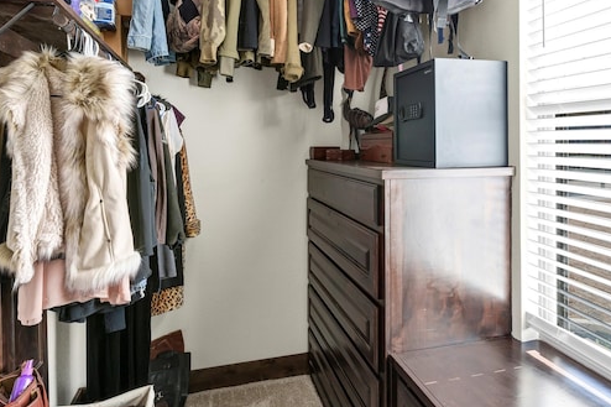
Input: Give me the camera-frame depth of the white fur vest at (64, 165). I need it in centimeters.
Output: 143.2 cm, roughly.
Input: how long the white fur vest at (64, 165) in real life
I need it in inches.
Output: I'd guess 26.8 in.
